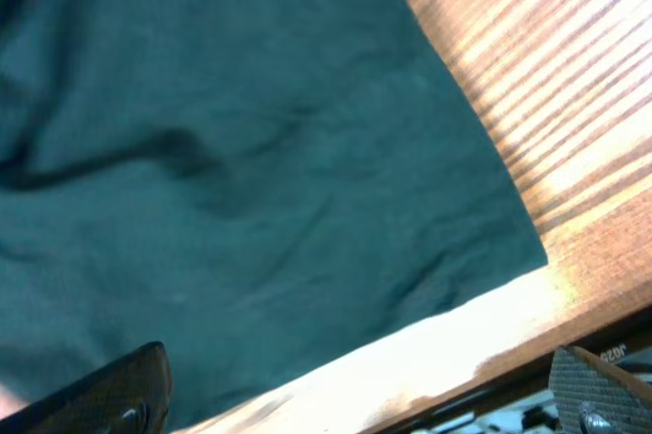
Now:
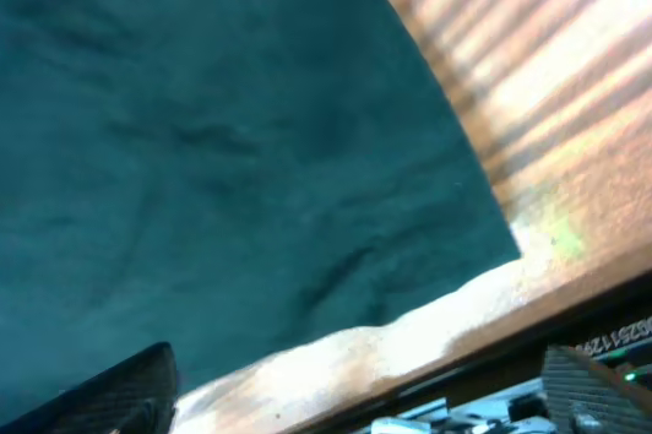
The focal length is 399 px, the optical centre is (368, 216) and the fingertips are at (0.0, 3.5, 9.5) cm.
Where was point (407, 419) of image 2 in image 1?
out of view
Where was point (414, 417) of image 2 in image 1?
[445, 432]
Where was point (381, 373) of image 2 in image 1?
[421, 393]
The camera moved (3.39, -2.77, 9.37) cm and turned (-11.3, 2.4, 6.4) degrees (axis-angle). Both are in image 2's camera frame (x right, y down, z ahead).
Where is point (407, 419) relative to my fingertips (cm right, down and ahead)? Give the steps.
In image 1: out of view, so can't triangulate
Depth by eye ≈ 25.7 cm
Right of the camera = (x - centre x) * depth / focal length = (407 - 368) * 25.7 / 399 = 2.5 cm
Down from the camera = (y - centre y) * depth / focal length = (419 - 216) * 25.7 / 399 = 13.1 cm
From the fingertips = (right, down, depth) - fingertips = (2.5, 13.1, 25.7) - (0.0, 3.5, 9.5) = (2.5, 9.6, 16.2) cm
If I closed now, would that point be between the fingertips? no
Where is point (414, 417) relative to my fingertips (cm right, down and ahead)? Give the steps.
In image 1: (445, 432)
Lens distortion: small
Without the rotation = (445, 432) rotated by (11.3, -2.4, -6.4) degrees = (440, 330)
Shift in y = 330 - 417 = -87 px
Pixels from centre = 330 - 216 = 114 px
Depth = (focal length * move down - pixels from centre * move ahead) / shift = (399 * (-2.77) - 114 * 9.37) / (-87) = (-1105.23 - 1068.18) / (-87) = -2173.41 / (-87) = 25.0 cm
Right of the camera = (x - centre x) * depth / focal length = (414 - 368) * 25.0 / 399 = 2.9 cm
Down from the camera = (y - centre y) * depth / focal length = (417 - 216) * 25.0 / 399 = 12.6 cm
From the fingertips = (right, down, depth) - fingertips = (2.9, 12.6, 25.0) - (0.0, 3.5, 9.5) = (2.9, 9.1, 15.5) cm
If I closed now, would that point be between the fingertips? no
